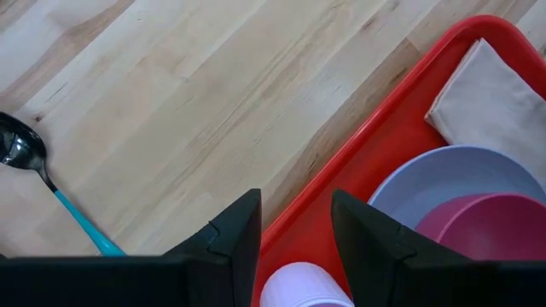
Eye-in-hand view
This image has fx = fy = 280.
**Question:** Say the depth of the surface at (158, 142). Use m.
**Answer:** 0.278 metres

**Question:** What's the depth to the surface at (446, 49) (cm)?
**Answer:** 31.0 centimetres

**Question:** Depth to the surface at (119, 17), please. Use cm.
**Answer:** 27.0 centimetres

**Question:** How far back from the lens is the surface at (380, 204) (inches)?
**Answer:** 11.6 inches

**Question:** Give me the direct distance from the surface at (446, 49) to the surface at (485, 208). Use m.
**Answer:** 0.178 metres

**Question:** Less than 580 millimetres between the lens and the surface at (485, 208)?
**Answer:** yep

